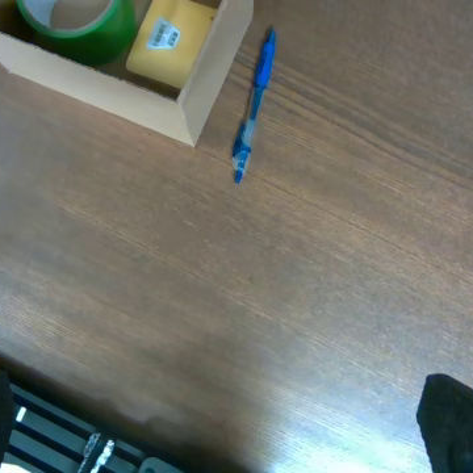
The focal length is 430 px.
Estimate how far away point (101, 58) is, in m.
0.383
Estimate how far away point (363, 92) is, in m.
0.385
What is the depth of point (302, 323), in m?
0.372
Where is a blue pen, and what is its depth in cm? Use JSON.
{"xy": [267, 54], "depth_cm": 38.4}
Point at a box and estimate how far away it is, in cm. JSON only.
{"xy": [171, 111], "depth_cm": 30.8}
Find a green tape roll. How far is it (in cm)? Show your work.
Position in the image: (86, 40)
Edge pixels: (36, 32), (135, 32)
Size in the image = 135 - 36 = 99 px
True size: about 8.4 cm
Depth = focal length * true size / size in the image = 430 * 8.4 / 99 = 36.5 cm
